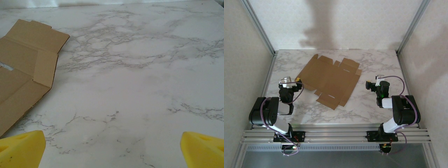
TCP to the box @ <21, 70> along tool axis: 15.2 centimeters
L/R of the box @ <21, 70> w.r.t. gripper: left
